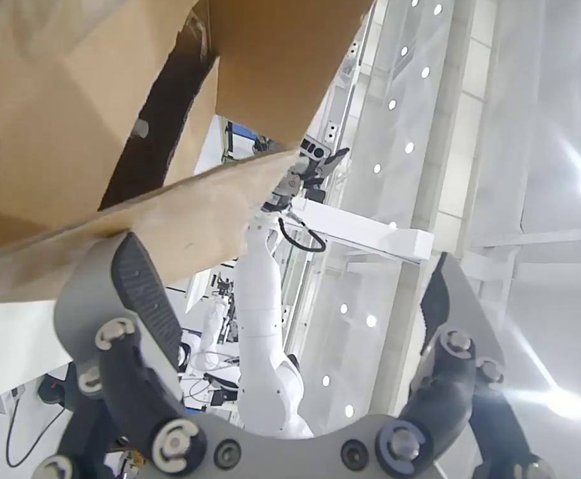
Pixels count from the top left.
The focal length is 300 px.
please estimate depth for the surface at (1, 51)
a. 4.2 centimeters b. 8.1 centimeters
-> b
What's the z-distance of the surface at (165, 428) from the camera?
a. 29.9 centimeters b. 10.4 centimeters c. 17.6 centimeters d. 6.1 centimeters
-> d
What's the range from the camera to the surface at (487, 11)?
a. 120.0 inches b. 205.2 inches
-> b
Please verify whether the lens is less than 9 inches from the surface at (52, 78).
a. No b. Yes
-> b
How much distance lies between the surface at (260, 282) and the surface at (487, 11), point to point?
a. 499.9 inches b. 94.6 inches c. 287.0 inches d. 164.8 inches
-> c
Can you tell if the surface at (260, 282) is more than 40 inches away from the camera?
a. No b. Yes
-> a
